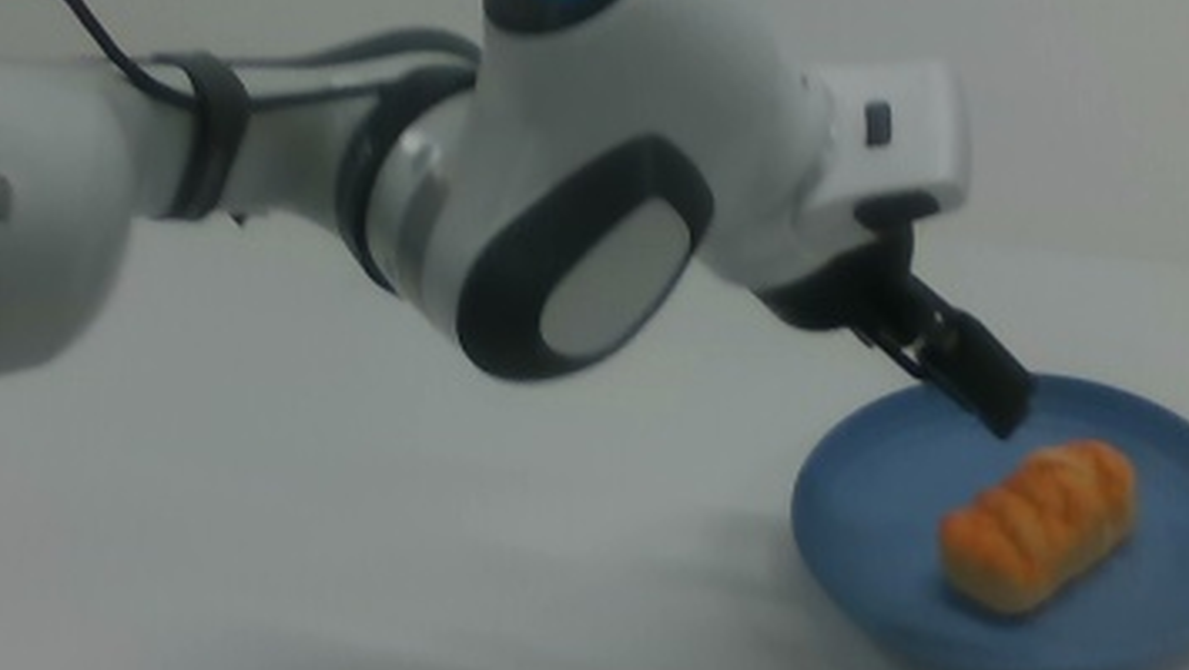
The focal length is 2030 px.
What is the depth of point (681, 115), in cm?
75.6
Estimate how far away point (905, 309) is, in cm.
88.3
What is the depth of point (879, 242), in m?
0.86
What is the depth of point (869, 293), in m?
0.87
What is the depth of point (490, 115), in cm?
75.3
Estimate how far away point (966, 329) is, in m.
0.86
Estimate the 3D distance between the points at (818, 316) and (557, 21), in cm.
21.8
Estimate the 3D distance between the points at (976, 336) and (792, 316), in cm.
7.8
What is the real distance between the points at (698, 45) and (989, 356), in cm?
22.6
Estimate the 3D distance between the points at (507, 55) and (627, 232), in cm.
7.9
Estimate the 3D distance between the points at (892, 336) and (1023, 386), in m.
0.06
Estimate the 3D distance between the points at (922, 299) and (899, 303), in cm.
1.3
